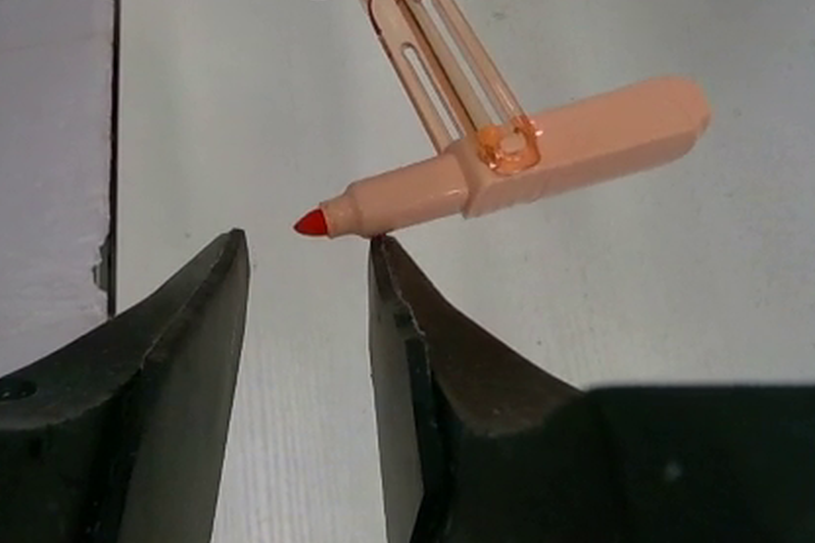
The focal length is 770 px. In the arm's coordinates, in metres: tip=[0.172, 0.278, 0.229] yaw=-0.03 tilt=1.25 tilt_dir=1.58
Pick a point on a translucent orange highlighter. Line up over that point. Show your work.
Translucent orange highlighter: at (502, 155)
Where the gripper would land: (307, 251)
Offset right in the picture ≈ 0.037 m
Offset up in the picture ≈ 0.012 m
Picture right, in the arm's axes = (cos(yaw), sin(yaw)) = (cos(-0.03), sin(-0.03)) = (1.000, -0.030)
Picture up, in the arm's axes = (-sin(yaw), cos(yaw)) = (0.030, 1.000)
Move = offset right * picture right + offset up * picture up = 0.037 * (1.000, -0.030) + 0.012 * (0.030, 1.000) = (0.037, 0.011) m
Target = tip + move = (0.172, 0.278) + (0.037, 0.011) = (0.209, 0.289) m
Length of the move = sqrt(0.037^2 + 0.011^2) = 0.039 m
Lined up already (within 0.02 m)? 0.039 >= 0.02, so no
